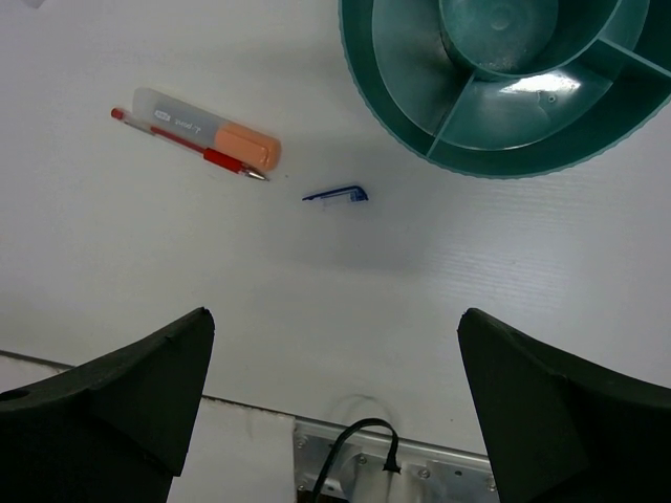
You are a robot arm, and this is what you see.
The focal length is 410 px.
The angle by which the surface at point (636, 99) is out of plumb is 2 deg.
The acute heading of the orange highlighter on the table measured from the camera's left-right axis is 18 deg.
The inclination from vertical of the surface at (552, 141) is 4 deg.
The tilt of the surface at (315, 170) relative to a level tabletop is 0 deg.
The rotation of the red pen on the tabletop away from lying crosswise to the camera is 20 deg.
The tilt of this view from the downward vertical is 26 deg.
